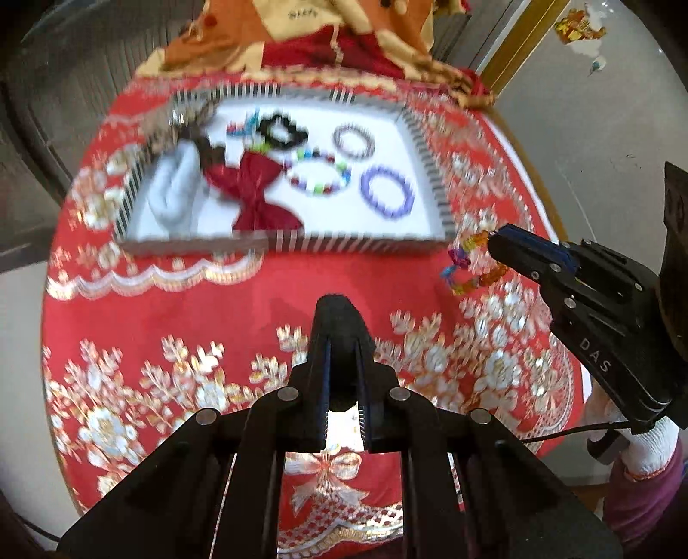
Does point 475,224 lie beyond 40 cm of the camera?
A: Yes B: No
B
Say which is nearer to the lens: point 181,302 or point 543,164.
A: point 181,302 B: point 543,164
A
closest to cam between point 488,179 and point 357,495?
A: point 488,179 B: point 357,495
B
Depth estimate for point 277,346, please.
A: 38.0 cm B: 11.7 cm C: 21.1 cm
C
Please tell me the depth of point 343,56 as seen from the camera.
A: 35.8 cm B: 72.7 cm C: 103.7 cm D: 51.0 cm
A
